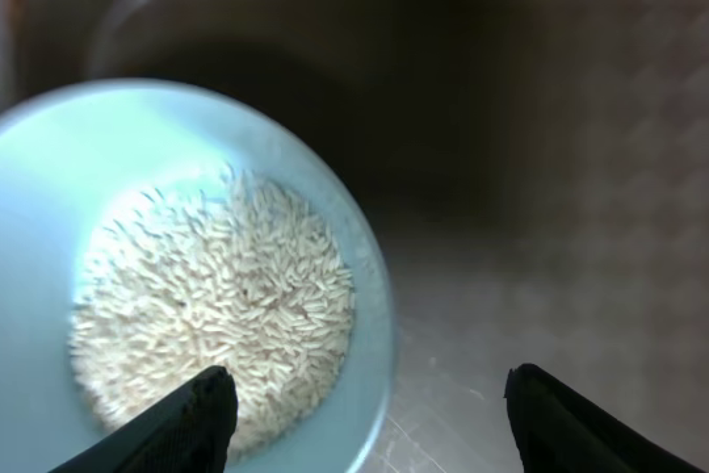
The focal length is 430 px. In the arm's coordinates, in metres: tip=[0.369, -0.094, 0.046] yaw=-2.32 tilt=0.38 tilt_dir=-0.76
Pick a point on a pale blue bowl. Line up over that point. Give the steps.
Pale blue bowl: at (24, 197)
Spot straight below the gripper: (364, 361)
Gap right in the image ≈ -0.092 m
Gap up in the image ≈ 0.043 m
Image right, in the arm's axes = (cos(yaw), sin(yaw)) = (cos(-2.32), sin(-2.32)) = (-0.681, -0.732)
Image up, in the arm's axes = (-sin(yaw), cos(yaw)) = (0.732, -0.681)
Move = gap right · image right + gap up · image up = -0.092 · (-0.681, -0.732) + 0.043 · (0.732, -0.681) = (0.094, 0.038) m
Goal = tip + move = (0.369, -0.094) + (0.094, 0.038) = (0.463, -0.056) m
Distance to move = √(0.094² + 0.038²) = 0.101 m
Already lined up (within 0.02 m)? 0.101 ≥ 0.02, so no
